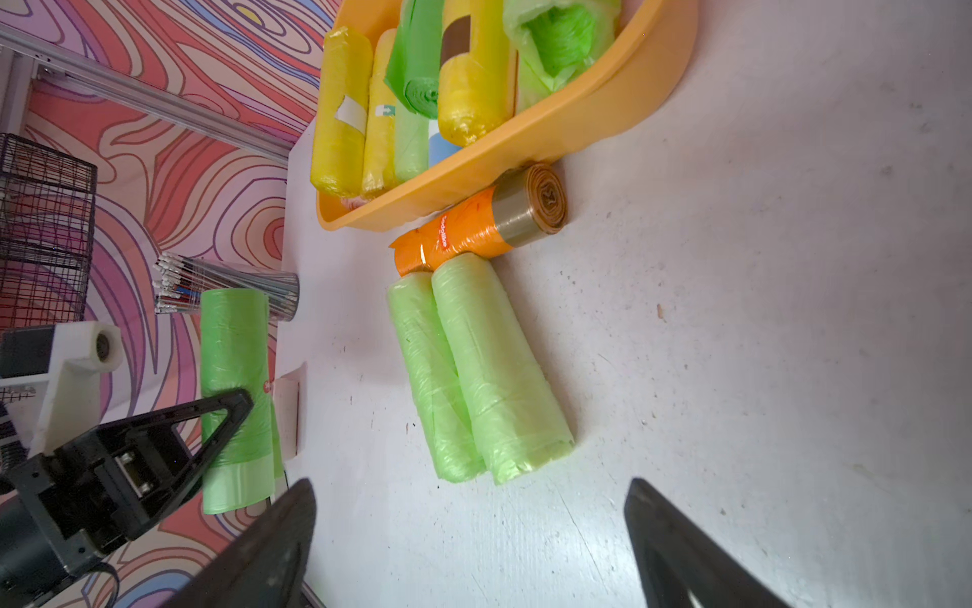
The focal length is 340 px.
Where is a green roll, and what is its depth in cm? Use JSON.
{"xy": [521, 431], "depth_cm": 18.9}
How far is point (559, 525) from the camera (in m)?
0.21
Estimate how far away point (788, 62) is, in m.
0.16
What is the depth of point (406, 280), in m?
0.27
